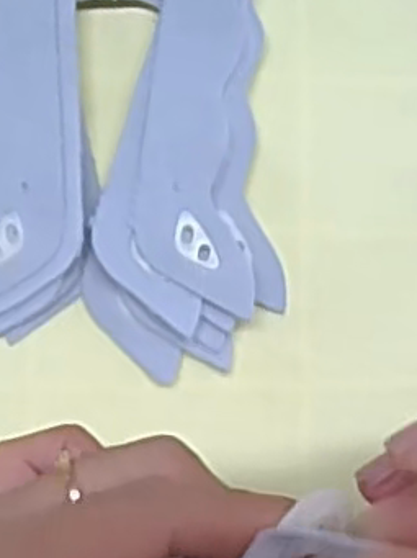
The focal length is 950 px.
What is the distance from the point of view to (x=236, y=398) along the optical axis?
0.297 m

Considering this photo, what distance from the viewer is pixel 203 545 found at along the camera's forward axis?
18.2 cm

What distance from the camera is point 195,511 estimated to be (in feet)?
0.603

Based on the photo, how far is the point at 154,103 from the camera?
280 millimetres

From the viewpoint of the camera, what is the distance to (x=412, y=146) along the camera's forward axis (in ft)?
0.977

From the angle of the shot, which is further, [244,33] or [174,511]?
[244,33]

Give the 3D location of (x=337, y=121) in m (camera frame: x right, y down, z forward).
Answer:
(0.041, -0.050, 0.298)

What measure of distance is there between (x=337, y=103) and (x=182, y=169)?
57 millimetres

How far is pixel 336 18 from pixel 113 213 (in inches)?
3.76

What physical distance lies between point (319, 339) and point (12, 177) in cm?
10.5

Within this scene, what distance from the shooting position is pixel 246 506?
18.8 cm

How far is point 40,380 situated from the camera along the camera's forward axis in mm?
297

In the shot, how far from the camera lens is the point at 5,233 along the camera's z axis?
280 mm

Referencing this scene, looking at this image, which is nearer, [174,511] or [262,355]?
[174,511]

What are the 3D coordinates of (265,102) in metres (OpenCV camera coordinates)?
(0.018, -0.055, 0.296)

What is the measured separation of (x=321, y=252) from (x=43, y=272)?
85mm

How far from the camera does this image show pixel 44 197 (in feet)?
0.919

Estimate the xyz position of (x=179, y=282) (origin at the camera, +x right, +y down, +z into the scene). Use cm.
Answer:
(-0.8, 0.1, 28.0)

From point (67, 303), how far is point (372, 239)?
9.6 centimetres

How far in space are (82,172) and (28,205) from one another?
18 mm
